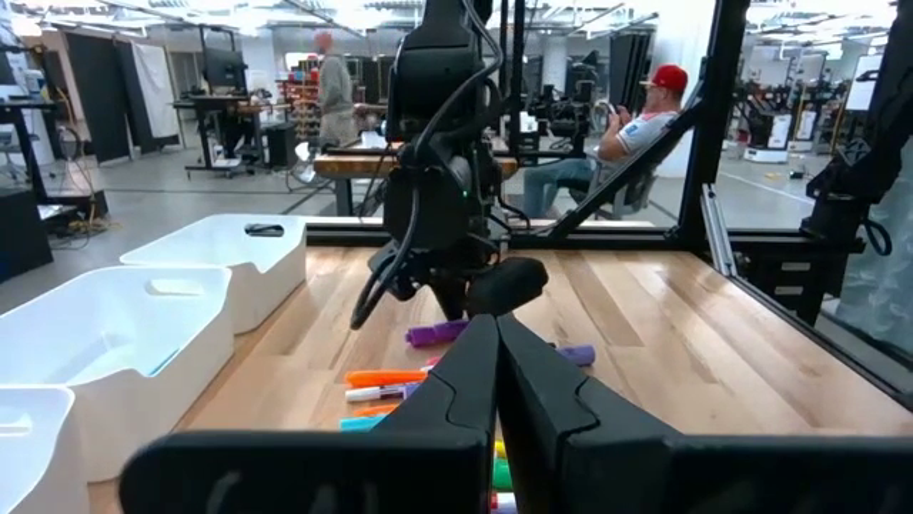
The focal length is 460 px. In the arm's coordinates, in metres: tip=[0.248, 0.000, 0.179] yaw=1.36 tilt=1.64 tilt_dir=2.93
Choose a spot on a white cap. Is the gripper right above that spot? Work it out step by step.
White cap: pixel (357, 394)
Spot straight below the gripper: below the image
Error right in the image ≈ -0.097 m
Error up in the image ≈ 0.242 m
Image right, in the arm's axes = (cos(yaw), sin(yaw)) = (cos(1.36), sin(1.36)) = (0.209, 0.978)
Image up, in the arm's axes = (-sin(yaw), cos(yaw)) = (-0.978, 0.209)
Move = error right × image right + error up × image up = -0.097 × (0.209, 0.978) + 0.242 × (-0.978, 0.209) = (-0.257, -0.044) m
Target = tip + move = (0.248, 0.000) + (-0.257, -0.044) = (-0.009, -0.044) m
Length of the move = √((-0.257)² + (-0.044)²) = 0.261 m
Lined up (within 0.02 m)? 0.261 ≥ 0.02, so no
